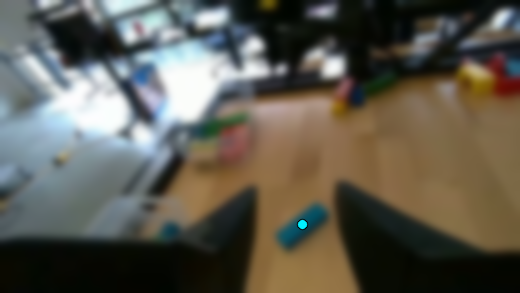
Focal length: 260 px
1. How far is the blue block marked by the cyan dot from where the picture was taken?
About 35.4 centimetres.
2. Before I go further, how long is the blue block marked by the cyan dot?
Around 7.8 centimetres long.
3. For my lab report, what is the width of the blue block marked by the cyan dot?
About 2.7 centimetres.
